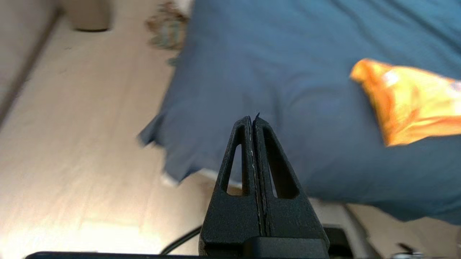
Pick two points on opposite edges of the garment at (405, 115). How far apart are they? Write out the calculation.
Real size ~ 14.8 cm
Edges: (405, 66), (405, 144)
Size in pixels = 144 - 66 = 78 px
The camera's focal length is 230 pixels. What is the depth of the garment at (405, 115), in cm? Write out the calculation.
Distance from the camera = focal length * real size / size in pixels = 230 * 14.8 / 78 = 43.6 cm
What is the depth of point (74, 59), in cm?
87.5
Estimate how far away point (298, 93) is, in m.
0.416
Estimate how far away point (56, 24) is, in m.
0.880
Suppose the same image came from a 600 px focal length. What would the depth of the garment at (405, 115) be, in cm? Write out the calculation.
Distance from the camera = focal length * real size / size in pixels = 600 * 14.8 / 78 = 113.8 cm
